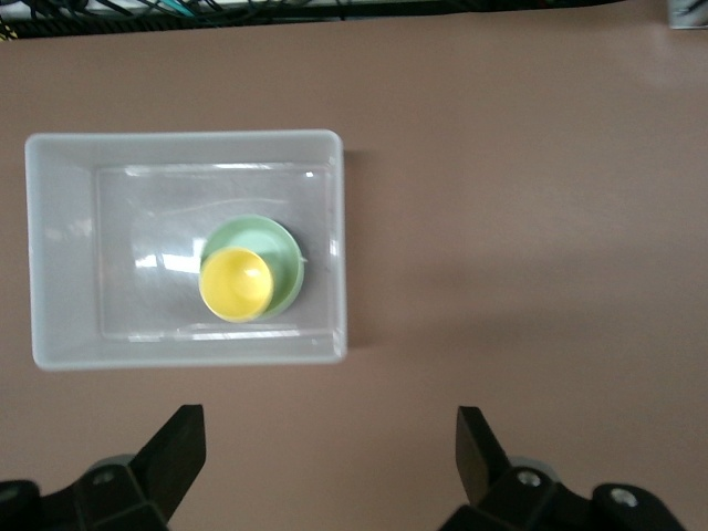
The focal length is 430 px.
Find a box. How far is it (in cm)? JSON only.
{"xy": [68, 245], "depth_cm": 48.3}
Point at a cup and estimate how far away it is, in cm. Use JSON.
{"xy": [235, 283], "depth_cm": 46.8}
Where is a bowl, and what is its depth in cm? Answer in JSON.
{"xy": [285, 249], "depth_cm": 51.1}
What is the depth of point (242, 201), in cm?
54.1
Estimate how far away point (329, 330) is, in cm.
54.7
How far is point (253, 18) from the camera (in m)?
0.53
